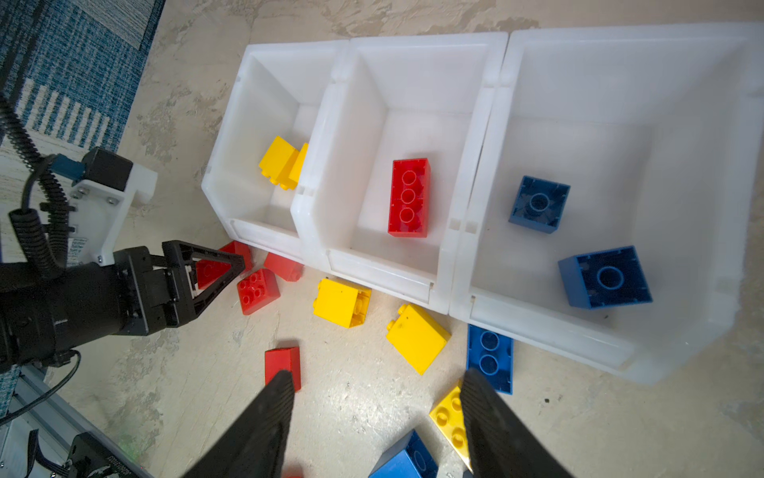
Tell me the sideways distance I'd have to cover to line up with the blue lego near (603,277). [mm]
Right by 146 millimeters.
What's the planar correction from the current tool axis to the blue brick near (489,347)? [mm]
Right by 84 millimeters, then down by 72 millimeters.
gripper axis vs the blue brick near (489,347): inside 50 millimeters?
No.
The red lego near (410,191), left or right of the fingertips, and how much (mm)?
Right by 27 millimeters.
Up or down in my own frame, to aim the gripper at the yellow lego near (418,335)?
Down.
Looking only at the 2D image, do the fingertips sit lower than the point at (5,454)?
No.
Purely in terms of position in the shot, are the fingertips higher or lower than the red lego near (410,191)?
Lower.
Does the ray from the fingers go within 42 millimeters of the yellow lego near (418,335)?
No.
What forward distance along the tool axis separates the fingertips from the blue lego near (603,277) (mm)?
84 millimeters.
